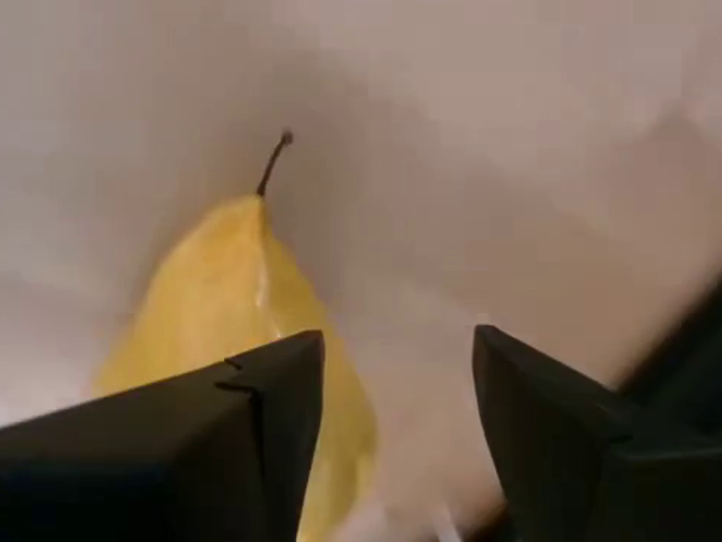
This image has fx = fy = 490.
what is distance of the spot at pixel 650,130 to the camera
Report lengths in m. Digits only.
0.172
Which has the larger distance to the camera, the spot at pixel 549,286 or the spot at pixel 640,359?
spot at pixel 640,359
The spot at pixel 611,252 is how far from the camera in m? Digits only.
0.193
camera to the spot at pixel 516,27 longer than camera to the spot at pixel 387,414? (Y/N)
N.
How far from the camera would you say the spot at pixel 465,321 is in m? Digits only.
0.189
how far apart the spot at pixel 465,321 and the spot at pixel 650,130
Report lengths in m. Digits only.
0.094
